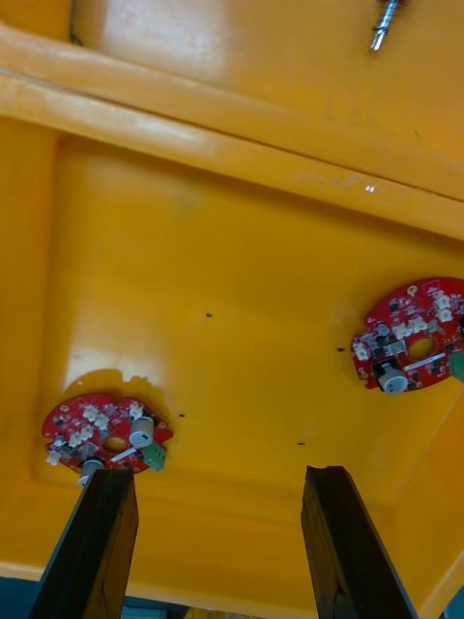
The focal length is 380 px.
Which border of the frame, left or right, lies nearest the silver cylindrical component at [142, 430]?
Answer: left
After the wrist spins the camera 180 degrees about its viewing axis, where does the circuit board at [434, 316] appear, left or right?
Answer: left
